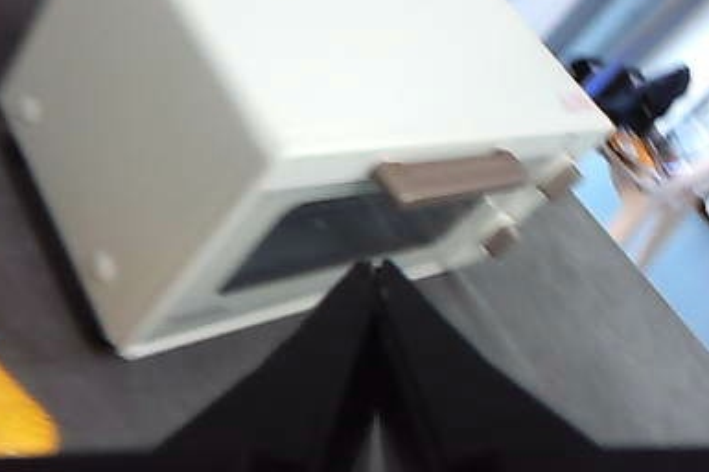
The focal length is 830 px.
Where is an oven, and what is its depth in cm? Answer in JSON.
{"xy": [269, 139], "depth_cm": 38.7}
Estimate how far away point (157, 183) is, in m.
0.428
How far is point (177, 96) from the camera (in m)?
0.415
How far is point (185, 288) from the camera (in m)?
0.440
